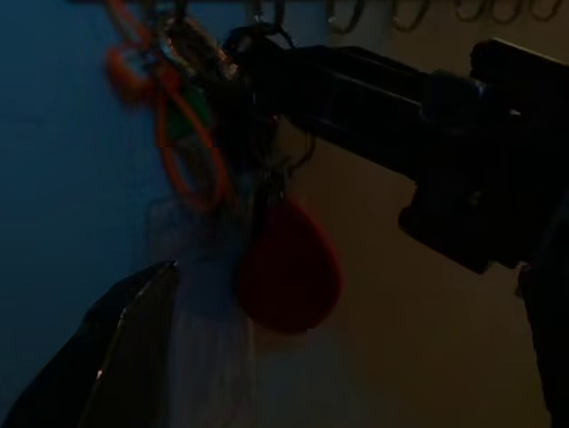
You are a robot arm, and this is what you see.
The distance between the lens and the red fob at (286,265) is 19.5 centimetres.
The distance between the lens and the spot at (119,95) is 16.1 centimetres.
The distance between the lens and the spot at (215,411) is 19.7 centimetres.
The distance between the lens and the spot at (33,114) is 14.8 centimetres.
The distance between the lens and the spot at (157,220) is 17.4 centimetres.
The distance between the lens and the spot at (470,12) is 25.3 centimetres.
